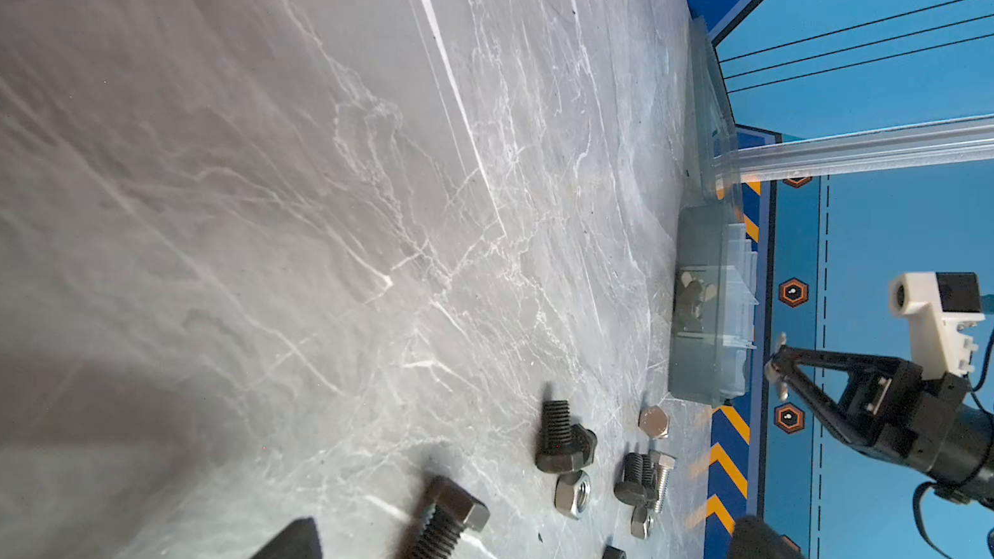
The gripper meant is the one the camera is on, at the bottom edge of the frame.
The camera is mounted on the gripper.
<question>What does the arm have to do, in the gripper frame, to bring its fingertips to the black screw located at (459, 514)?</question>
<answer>left: 2.2 cm, down: 4.3 cm, forward: 4.2 cm</answer>
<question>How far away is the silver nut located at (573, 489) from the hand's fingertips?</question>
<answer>16.1 cm</answer>
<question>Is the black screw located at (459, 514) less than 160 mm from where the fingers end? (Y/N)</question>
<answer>Y</answer>
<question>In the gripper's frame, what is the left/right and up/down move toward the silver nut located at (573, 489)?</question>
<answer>right: 2.9 cm, down: 11.4 cm</answer>
